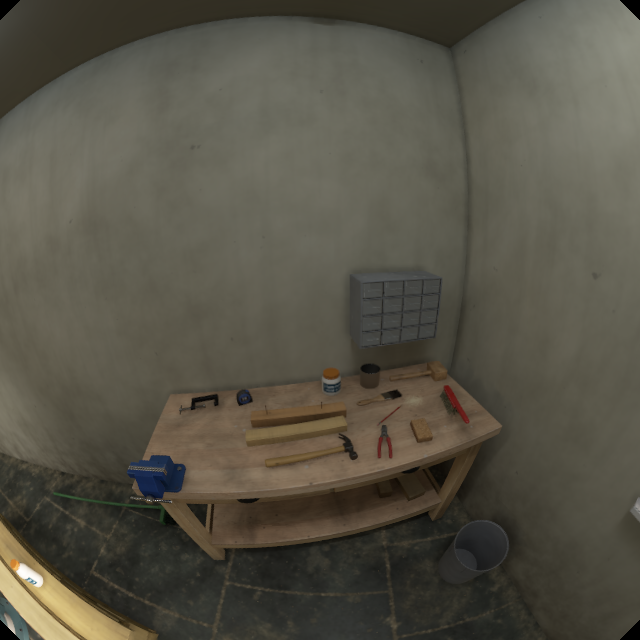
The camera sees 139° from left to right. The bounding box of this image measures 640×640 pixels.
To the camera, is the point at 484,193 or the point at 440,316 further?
the point at 440,316

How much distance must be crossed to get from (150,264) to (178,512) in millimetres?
1084

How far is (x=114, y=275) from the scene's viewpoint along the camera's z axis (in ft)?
3.157

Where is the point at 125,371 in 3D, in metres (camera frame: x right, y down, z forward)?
(-1.039, 0.275, 1.127)

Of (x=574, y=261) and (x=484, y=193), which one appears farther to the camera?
(x=484, y=193)

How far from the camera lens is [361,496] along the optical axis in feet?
4.165

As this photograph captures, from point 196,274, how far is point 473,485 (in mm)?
1927

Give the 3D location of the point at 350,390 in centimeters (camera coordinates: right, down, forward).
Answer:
(14.9, 34.3, 125.1)

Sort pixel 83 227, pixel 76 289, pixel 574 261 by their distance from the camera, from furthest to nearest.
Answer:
pixel 76 289, pixel 83 227, pixel 574 261

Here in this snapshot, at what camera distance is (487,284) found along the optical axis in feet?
3.708

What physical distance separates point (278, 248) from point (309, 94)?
72.8 cm

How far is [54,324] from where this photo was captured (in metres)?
0.944

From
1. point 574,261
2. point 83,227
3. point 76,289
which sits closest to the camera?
point 574,261

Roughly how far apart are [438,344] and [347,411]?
2.301ft

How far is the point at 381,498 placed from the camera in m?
1.242

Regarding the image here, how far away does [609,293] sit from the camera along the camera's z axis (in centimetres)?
48.6

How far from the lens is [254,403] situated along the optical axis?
1173mm

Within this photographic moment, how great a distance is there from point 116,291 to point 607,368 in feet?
6.636

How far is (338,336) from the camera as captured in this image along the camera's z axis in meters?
1.282

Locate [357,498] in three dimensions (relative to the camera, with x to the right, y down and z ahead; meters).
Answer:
(0.214, 1.017, 1.259)

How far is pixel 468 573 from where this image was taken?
677 millimetres

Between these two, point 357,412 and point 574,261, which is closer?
point 574,261

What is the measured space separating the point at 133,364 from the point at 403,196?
1.581m
